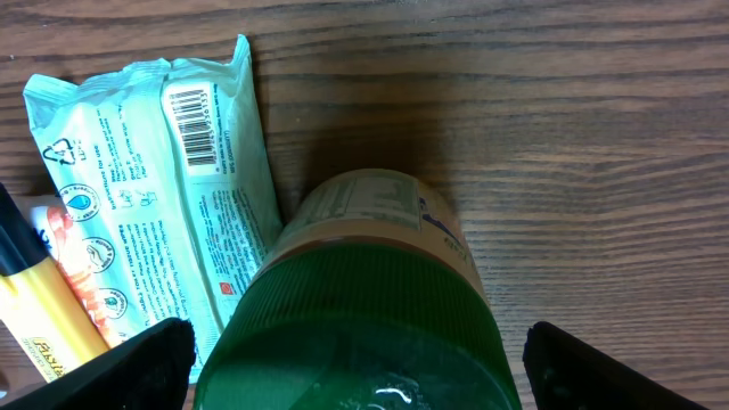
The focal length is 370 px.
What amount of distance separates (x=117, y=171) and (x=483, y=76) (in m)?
0.127

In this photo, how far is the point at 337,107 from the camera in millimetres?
131

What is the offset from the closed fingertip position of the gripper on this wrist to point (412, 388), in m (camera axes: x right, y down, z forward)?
(0.009, -0.004, -0.034)

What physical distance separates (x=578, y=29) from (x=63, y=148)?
172 millimetres

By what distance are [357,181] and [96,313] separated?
0.373 feet

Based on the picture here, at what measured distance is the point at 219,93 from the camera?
0.116 meters

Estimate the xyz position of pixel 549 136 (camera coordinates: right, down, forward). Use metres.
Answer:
(0.066, -0.024, 0.128)

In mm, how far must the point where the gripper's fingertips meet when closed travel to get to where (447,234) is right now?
35

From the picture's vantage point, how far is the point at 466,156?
0.133 metres

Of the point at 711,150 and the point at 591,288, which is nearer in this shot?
the point at 711,150

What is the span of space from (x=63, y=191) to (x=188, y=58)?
0.062 meters

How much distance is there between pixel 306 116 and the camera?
133 millimetres

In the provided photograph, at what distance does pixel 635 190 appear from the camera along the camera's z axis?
0.132 m

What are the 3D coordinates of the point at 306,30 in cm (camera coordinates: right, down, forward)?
(-1.8, -5.8, 12.2)

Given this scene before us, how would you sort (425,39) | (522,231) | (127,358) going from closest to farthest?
(127,358)
(425,39)
(522,231)

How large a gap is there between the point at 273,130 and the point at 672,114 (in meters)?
0.137

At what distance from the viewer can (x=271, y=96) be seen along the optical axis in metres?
0.131

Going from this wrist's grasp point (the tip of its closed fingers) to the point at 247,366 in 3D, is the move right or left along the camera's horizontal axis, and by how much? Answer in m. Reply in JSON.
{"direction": "left", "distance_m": 0.019}

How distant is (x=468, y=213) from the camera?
0.141 metres

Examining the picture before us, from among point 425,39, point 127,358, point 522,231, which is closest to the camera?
point 127,358

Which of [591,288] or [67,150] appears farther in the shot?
[591,288]

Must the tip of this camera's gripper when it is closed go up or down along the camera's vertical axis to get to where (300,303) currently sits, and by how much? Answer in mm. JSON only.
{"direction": "up", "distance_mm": 18}

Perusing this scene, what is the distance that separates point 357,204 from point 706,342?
6.47 inches

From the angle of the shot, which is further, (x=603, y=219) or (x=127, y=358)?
(x=603, y=219)

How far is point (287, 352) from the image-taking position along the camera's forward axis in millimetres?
61

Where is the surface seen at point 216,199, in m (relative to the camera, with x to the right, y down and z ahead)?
(-0.049, -0.001, 0.125)

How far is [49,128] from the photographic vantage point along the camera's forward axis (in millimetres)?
122
